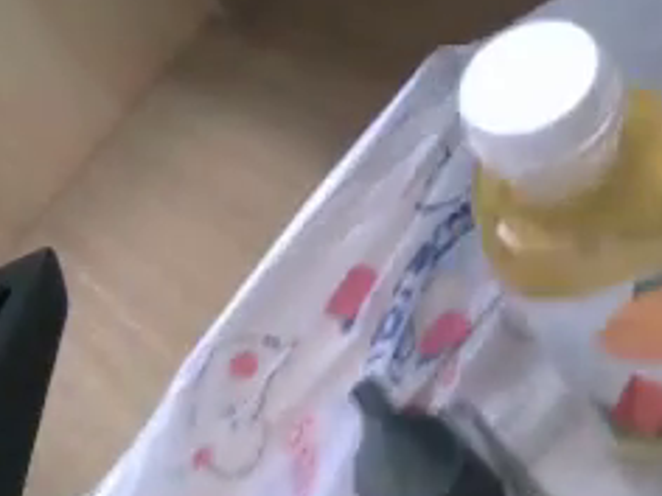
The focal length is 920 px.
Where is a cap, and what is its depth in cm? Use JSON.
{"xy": [537, 82], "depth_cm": 22.5}
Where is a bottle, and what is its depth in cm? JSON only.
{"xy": [587, 200], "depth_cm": 23.4}
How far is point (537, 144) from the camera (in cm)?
22.1
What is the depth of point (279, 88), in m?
0.567
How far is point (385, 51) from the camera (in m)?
0.539
